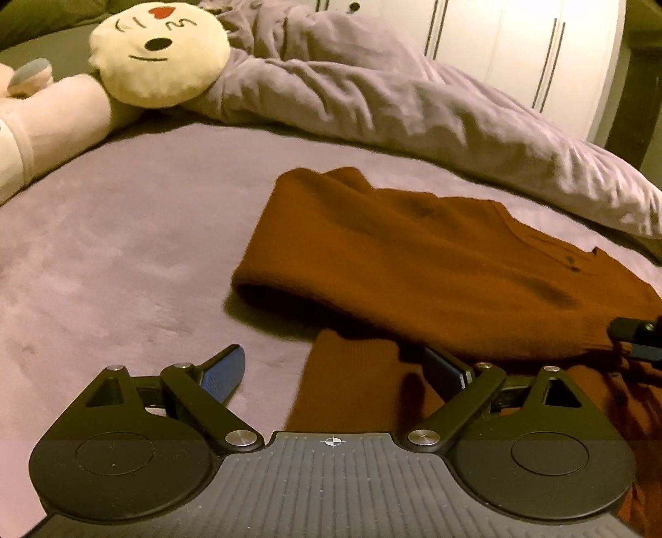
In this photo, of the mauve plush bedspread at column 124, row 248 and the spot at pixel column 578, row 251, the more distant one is the spot at pixel column 578, row 251.
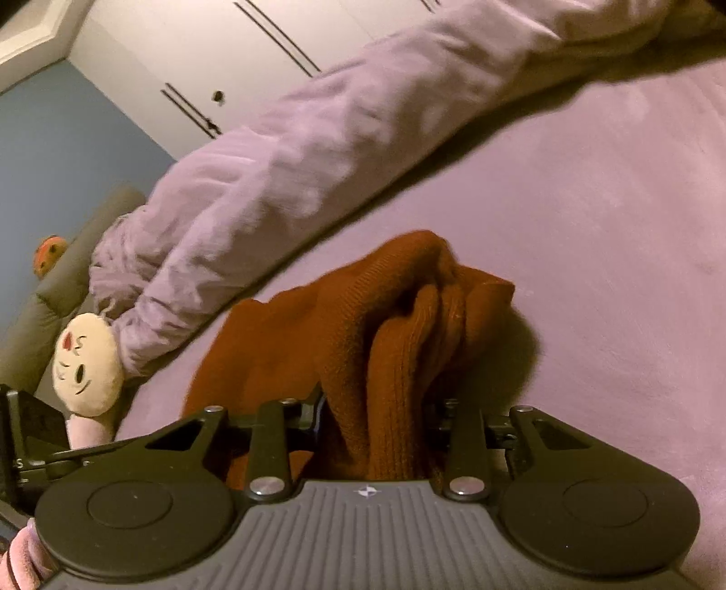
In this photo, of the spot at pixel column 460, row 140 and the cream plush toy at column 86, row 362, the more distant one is the cream plush toy at column 86, row 362.
